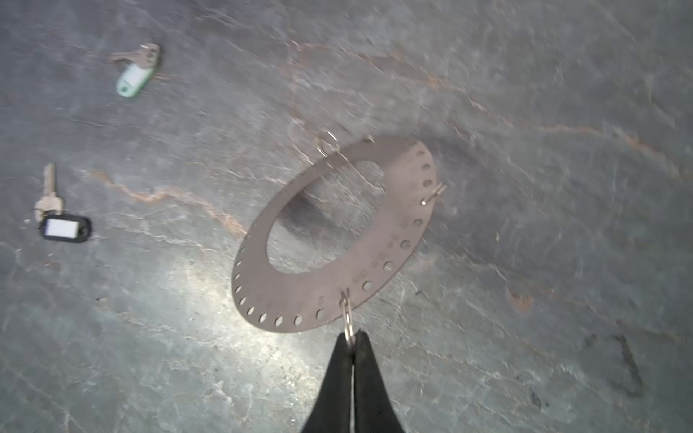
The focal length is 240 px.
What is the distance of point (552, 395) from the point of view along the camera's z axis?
17.8cm

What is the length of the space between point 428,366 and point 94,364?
0.922 feet

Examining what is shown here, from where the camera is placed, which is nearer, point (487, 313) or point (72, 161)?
point (487, 313)

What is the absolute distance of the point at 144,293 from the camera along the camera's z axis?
21.2 cm

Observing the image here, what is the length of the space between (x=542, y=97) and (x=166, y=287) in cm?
35.2

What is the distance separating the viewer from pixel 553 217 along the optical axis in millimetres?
191

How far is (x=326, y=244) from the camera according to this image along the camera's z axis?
203 mm

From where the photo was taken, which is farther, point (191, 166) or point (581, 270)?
point (191, 166)

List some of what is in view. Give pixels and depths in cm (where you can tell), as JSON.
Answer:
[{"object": "bench", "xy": [525, 262], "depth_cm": 18.9}, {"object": "keyring", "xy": [262, 285]}]

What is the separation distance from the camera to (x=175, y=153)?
0.734 feet

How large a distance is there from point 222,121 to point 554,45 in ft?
0.969

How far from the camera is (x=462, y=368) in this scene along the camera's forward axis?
185mm

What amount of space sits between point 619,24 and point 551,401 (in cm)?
28.9

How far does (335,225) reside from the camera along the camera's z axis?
204 mm

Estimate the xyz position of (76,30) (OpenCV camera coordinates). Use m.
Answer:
(-0.279, -0.169, 0.248)

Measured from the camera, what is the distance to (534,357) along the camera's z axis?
0.182 meters

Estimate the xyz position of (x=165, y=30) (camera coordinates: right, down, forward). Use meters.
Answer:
(-0.182, -0.164, 0.239)
